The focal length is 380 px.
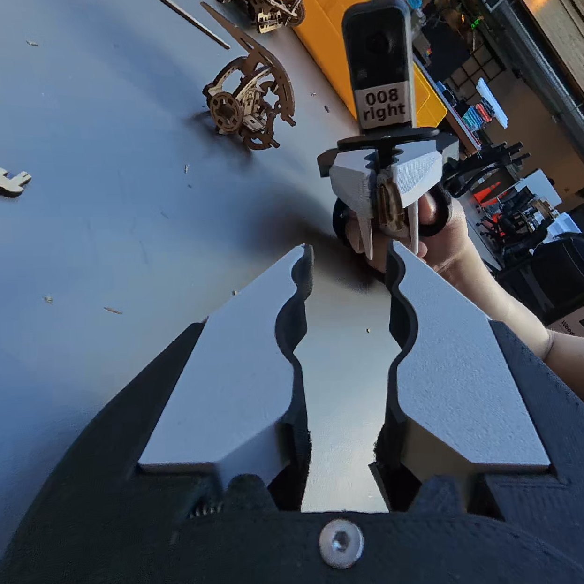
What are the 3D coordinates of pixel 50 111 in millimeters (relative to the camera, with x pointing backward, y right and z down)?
(-169, -94, -74)

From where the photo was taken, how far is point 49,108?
169mm

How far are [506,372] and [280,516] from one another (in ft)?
0.172

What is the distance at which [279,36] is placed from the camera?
471 millimetres

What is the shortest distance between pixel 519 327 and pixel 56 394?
0.395m

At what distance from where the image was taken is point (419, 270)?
109 millimetres

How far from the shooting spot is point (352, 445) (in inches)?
7.32

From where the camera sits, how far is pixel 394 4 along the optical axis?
0.226 meters

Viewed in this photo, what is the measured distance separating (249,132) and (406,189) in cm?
13.5

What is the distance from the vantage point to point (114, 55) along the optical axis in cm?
21.7

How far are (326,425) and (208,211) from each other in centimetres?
12.3

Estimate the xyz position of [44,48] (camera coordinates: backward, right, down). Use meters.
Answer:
(-0.185, -0.106, -0.109)

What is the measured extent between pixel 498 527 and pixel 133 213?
0.544 ft

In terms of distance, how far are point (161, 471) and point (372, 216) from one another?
0.420 ft

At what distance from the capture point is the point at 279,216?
24.9 cm

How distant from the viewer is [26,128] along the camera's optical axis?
0.515 feet

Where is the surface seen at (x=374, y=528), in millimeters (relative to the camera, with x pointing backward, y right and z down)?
(-51, 12, 32)

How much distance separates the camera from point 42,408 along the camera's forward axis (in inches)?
4.51
